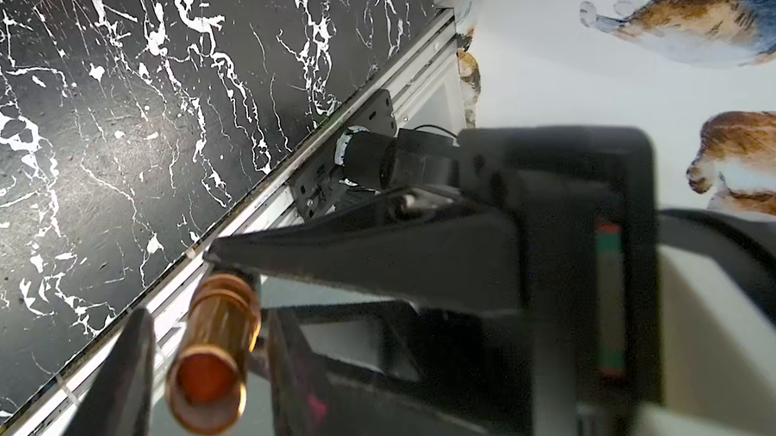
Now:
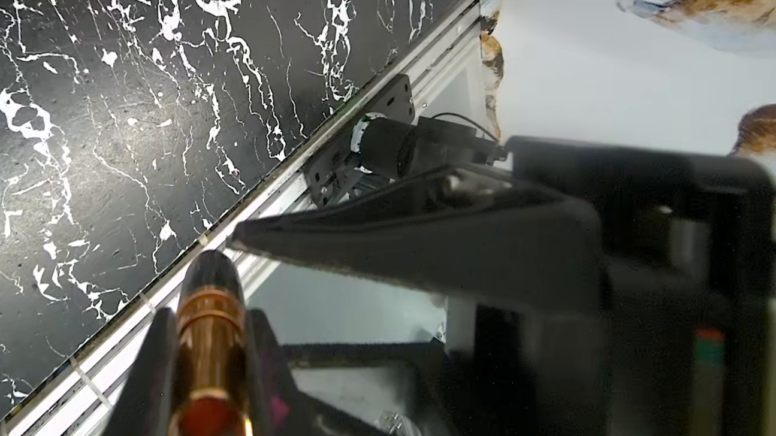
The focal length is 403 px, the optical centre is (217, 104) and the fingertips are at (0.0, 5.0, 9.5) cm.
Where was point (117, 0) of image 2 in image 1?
[104, 16]
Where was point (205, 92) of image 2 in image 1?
[191, 106]
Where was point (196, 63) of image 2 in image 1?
[181, 78]
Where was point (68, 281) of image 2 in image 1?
[54, 295]
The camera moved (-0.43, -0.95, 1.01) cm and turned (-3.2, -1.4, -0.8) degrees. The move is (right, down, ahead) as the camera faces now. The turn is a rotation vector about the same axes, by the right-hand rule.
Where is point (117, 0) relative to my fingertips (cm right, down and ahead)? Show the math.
In image 1: (104, 16)
Lens distortion: small
Without the rotation = (104, 16) rotated by (3.2, 1.4, 0.8) degrees = (114, -9)
Shift in y = -9 - 0 = -9 px, too small to triangulate
Depth by eye: about 29.9 cm
Right of the camera: about -7.5 cm
Down from the camera: about -7.3 cm
From the fingertips = (right, down, depth) - fingertips = (-7.5, -7.3, 29.9) - (0.0, 5.0, 9.5) = (-7.5, -12.3, 20.4) cm
Between the fingers? no
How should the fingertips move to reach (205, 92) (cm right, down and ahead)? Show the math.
In image 1: (191, 106)
Lens distortion: small
Without the rotation = (191, 106) rotated by (3.2, 1.4, 0.8) degrees = (201, 83)
Shift in y = 83 - 92 = -9 px, too small to triangulate
Depth by eye: about 35.7 cm
Right of the camera = (x - centre x) * depth / focal length = (205 - 217) * 35.7 / 403 = -1.1 cm
Down from the camera = (y - centre y) * depth / focal length = (92 - 104) * 35.7 / 403 = -1.1 cm
From the fingertips = (right, down, depth) - fingertips = (-1.1, -1.1, 35.7) - (0.0, 5.0, 9.5) = (-1.1, -6.1, 26.2) cm
Between the fingers? no
